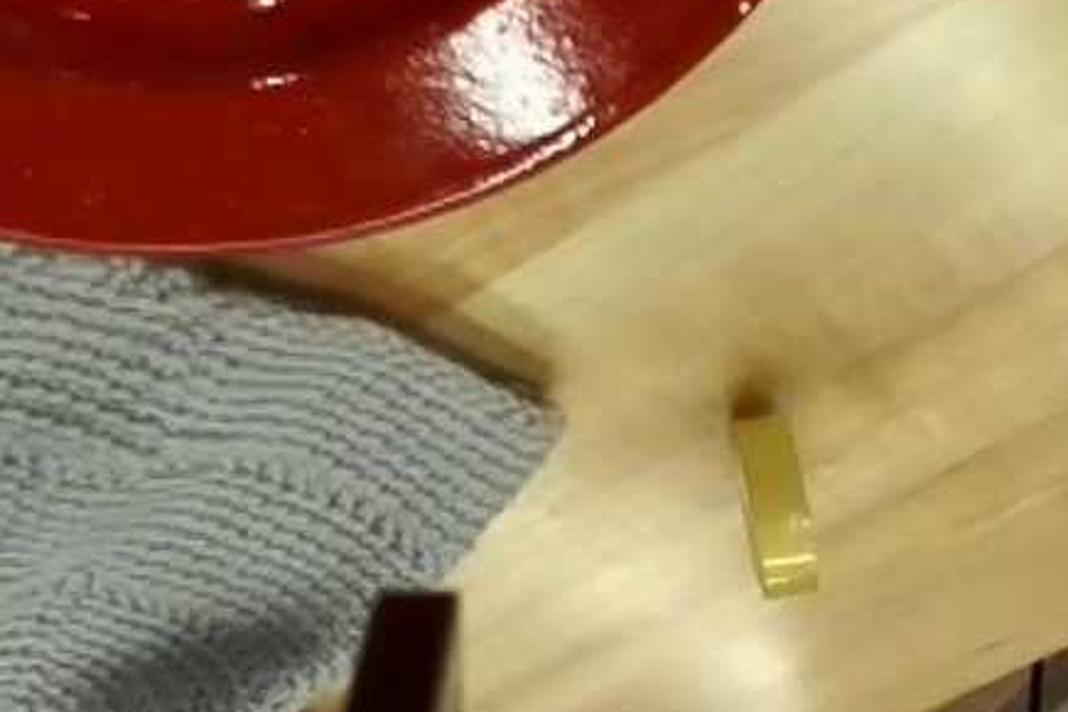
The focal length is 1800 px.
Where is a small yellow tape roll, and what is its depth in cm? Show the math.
Location: (779, 519)
Opposite edges: (762, 416), (791, 595)
Span in pixels = sqrt((791 - 762)^2 + (595 - 416)^2) = 181 px
Real span: about 4.4 cm
Depth = focal length * real span / span in pixels = 1800 * 4.4 / 181 = 43.8 cm
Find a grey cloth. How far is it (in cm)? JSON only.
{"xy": [180, 462], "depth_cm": 41.7}
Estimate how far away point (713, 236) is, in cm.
41.1
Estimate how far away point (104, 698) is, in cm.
47.8
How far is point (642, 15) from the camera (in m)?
0.344
